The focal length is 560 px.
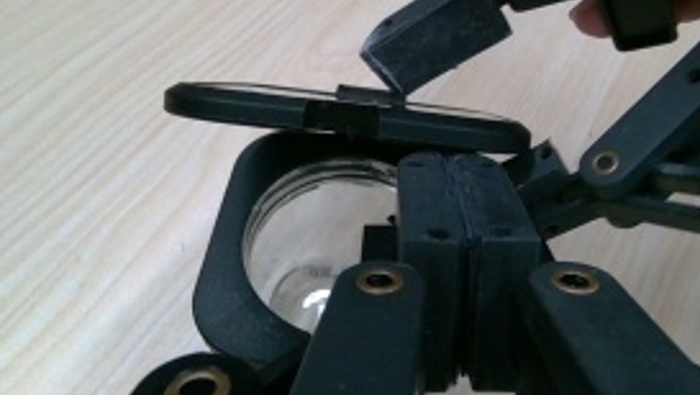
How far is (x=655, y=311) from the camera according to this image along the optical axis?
0.228m

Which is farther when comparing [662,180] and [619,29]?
[619,29]

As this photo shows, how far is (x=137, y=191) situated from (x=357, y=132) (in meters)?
0.159

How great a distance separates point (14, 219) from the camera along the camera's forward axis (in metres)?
0.257

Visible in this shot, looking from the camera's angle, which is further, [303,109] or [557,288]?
[303,109]

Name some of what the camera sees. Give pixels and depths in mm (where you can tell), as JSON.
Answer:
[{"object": "lid", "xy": [344, 114], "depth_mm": 145}, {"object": "small clear container", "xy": [306, 229]}]

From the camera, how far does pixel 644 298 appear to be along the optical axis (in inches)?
9.11

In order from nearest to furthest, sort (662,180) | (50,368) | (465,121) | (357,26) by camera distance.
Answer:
(662,180) < (465,121) < (50,368) < (357,26)

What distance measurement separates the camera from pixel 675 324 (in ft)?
0.736

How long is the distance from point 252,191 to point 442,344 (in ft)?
0.264

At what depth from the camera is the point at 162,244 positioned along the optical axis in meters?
0.249

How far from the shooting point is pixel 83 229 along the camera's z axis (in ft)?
0.832

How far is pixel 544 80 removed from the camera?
12.20 inches

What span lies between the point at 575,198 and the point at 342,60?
21.8cm

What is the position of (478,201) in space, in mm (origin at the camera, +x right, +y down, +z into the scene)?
(21, 1, 91)

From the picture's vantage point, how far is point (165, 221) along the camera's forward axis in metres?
0.256

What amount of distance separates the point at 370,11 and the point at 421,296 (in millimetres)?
302

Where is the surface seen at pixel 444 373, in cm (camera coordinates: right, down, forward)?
(1.4, 2.6, 8.2)
